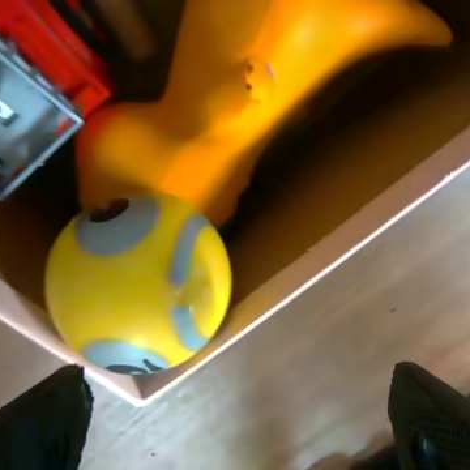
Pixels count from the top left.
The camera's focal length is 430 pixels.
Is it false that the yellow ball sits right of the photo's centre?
yes
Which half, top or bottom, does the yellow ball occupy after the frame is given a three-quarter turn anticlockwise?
top
